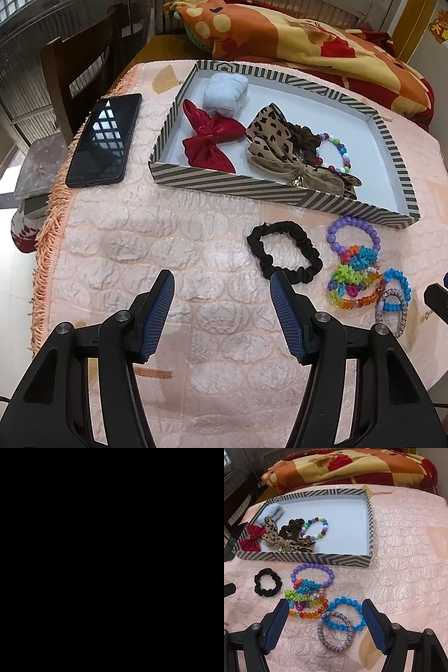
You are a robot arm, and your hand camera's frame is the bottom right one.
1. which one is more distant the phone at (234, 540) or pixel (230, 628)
The farther one is the phone at (234, 540).
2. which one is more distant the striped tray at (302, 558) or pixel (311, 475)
The farther one is pixel (311, 475).
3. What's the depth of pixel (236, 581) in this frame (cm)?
About 23 centimetres.
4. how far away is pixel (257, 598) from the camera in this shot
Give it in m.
Pixel (257, 598) sits about 0.20 metres away.
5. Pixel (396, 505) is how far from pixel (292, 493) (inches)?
About 12 inches, straight-line.
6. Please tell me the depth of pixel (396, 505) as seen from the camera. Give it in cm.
Around 31 centimetres.
